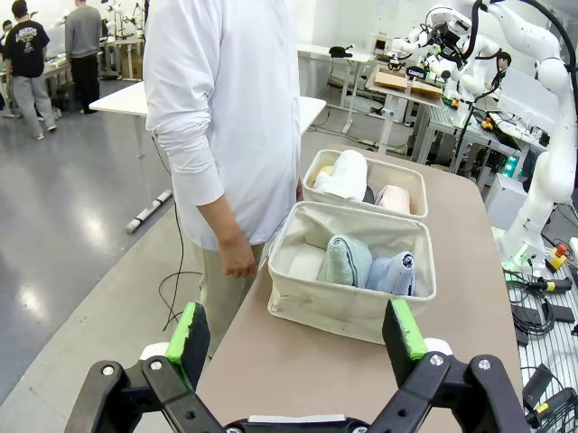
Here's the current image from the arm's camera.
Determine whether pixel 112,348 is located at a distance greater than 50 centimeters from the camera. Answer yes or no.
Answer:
Yes.
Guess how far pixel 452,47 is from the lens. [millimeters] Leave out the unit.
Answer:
835
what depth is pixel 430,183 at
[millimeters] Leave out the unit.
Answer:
1048
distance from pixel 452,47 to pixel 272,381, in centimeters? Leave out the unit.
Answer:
102.8
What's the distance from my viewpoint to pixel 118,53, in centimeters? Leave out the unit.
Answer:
415.5
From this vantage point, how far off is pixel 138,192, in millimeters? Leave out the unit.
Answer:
2281
